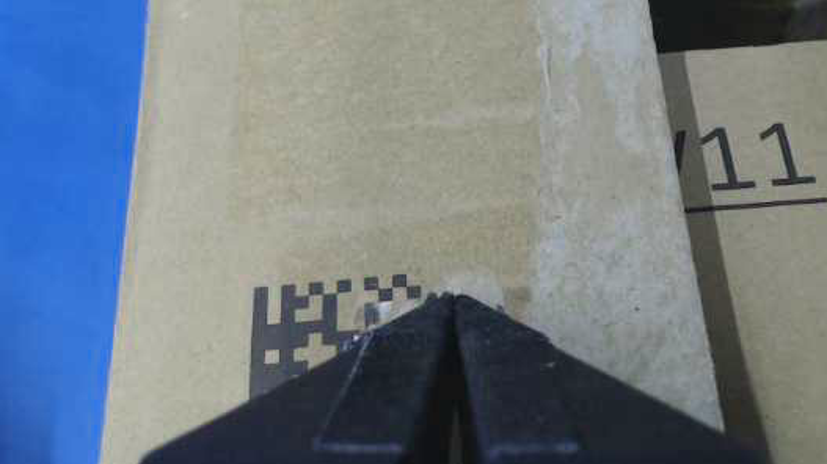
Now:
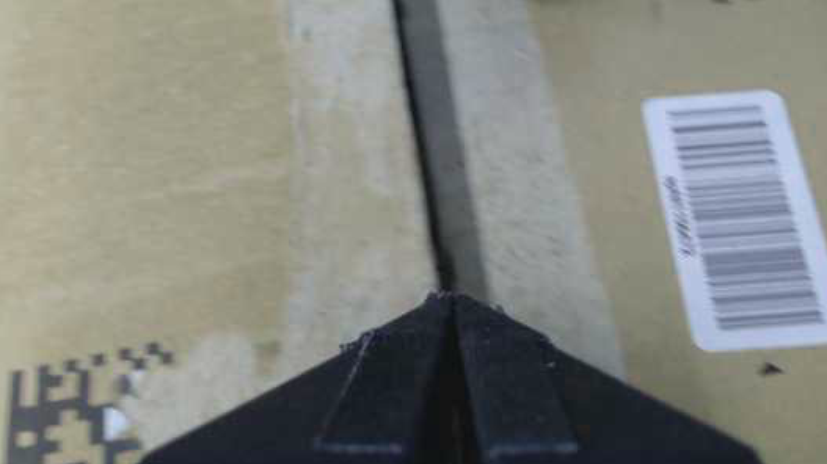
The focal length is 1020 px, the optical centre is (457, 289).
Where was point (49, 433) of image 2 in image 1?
[296, 353]
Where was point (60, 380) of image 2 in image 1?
[306, 301]
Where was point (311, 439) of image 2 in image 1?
on the gripper
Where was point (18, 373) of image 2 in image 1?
[261, 290]
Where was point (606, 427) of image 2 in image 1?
on the gripper
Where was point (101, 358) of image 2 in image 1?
[347, 284]
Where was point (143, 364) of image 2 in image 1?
[390, 295]
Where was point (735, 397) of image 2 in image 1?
out of view
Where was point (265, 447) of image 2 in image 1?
on the gripper
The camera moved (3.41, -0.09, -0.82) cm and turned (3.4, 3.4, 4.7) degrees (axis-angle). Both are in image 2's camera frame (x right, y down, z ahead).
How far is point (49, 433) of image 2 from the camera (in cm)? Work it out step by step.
In image 1: (296, 353)
Lens distortion: small
Without the rotation = (296, 353) rotated by (-3.4, -3.4, -4.7) degrees = (241, 431)
Disparity in x = 241 - 49 = 192 px
Pixels from centre = 241 - 457 = -216 px
Depth = (focal length * move right - pixels from centre * move ahead) / disparity = (1020 * 3.41 - (-216) * (-0.82)) / 192 = (3478.2 - 177.12) / 192 = 3301.08 / 192 = 17.2 cm
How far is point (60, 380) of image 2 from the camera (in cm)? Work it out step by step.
In image 1: (306, 301)
Lens distortion: small
Without the rotation = (306, 301) rotated by (-3.4, -3.4, -4.7) degrees = (247, 377)
Disparity in x = 247 - 60 = 187 px
Pixels from centre = 247 - 457 = -210 px
Depth = (focal length * move right - pixels from centre * move ahead) / disparity = (1020 * 3.41 - (-210) * (-0.82)) / 187 = (3478.2 - 172.2) / 187 = 3306 / 187 = 17.7 cm
